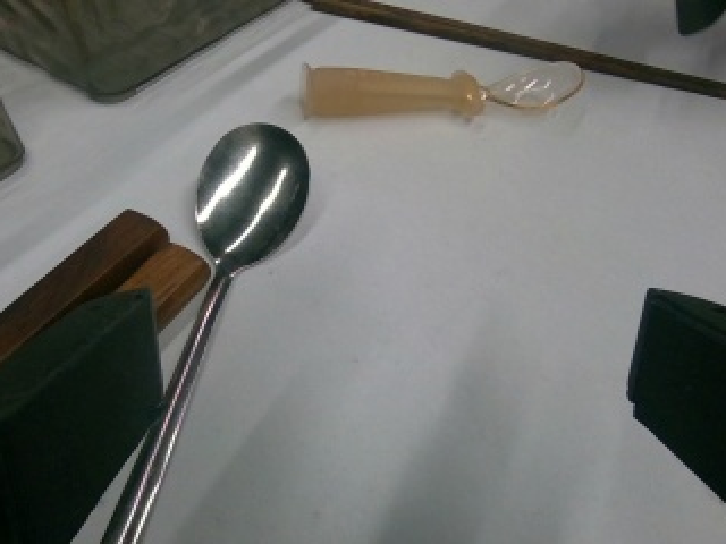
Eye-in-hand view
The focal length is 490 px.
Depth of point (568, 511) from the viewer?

Around 12.6 centimeters.

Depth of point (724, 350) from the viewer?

Around 6.8 centimeters.

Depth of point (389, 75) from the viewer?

Around 21.0 centimeters.

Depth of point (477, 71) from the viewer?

Around 25.1 centimeters.

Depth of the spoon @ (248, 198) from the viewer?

Around 15.8 centimeters.

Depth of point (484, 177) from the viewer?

Around 20.1 centimeters.

